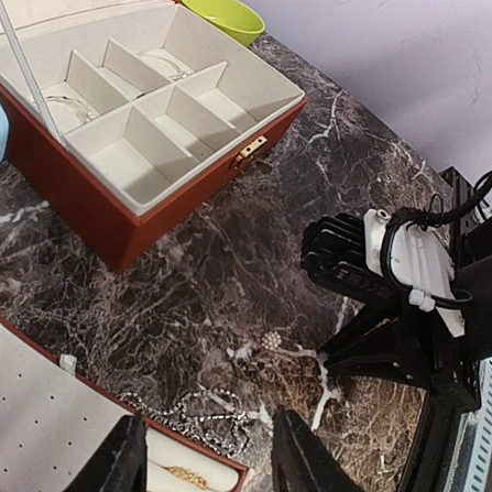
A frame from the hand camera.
- the box at (162, 106) depth from viewpoint: 30.9 cm
- Cam view up-or-down from the gripper axis for the box at (162, 106): Up
- left or right from the gripper to the box at (162, 106): Left
